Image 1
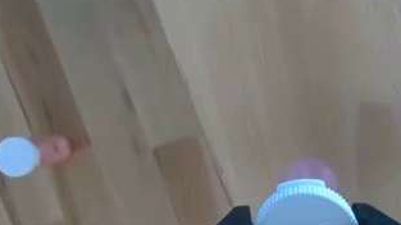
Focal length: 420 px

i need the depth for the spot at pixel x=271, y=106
Roughly 18.3 cm

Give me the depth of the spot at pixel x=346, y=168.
Roughly 17.7 cm

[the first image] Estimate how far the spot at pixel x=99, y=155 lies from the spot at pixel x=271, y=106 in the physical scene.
Roughly 20.7 cm

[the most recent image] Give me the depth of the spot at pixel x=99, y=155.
Roughly 35.2 cm

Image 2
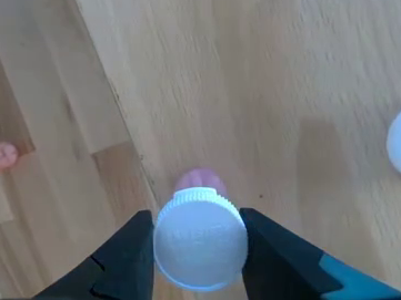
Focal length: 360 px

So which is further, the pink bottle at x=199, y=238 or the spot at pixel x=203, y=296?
The spot at pixel x=203, y=296

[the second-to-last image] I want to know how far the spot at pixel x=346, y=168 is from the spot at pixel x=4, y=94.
Roughly 29.0 cm

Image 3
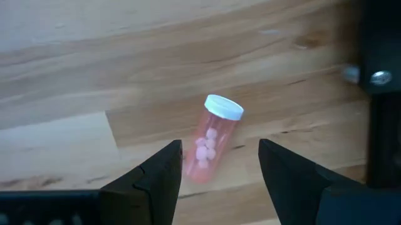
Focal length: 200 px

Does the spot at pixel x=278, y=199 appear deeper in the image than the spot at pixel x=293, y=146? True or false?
False

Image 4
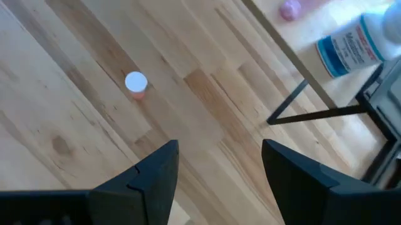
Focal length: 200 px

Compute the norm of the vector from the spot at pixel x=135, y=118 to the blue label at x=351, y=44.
Roughly 28.1 cm

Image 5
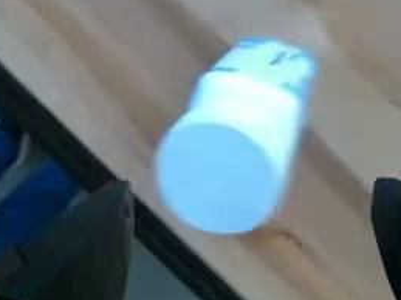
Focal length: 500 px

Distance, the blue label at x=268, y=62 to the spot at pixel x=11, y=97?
Roughly 15.2 cm

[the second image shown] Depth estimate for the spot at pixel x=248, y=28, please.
Roughly 15.0 cm

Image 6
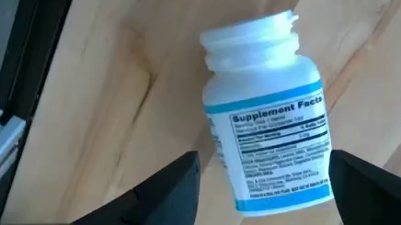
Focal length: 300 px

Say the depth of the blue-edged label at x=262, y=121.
Roughly 11.6 cm

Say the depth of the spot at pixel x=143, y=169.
Roughly 17.9 cm

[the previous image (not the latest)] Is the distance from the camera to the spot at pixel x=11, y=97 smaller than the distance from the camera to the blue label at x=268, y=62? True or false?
False

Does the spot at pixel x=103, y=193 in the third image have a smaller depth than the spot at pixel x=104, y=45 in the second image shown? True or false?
True

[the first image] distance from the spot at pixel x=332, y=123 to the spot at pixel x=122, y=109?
Roughly 20.8 cm

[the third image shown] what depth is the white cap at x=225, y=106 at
Roughly 15.4 cm

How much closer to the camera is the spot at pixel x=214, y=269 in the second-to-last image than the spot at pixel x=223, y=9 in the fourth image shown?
9.9 cm

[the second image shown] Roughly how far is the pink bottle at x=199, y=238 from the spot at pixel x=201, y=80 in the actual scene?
Roughly 7.6 cm

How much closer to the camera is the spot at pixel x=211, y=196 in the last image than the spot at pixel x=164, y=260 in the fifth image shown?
10.8 cm

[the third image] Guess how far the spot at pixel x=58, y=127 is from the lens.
Roughly 16.0 cm

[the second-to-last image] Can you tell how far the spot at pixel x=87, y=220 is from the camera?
Roughly 8.5 cm

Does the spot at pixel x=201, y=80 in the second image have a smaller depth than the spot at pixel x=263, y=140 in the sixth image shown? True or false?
False

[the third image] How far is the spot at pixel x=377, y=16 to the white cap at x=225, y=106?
Roughly 11.6 cm

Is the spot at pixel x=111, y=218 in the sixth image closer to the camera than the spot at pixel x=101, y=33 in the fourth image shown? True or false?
True

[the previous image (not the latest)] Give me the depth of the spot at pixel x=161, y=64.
Roughly 23.6 cm

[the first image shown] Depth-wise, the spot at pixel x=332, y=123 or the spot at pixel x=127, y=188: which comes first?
The spot at pixel x=332, y=123

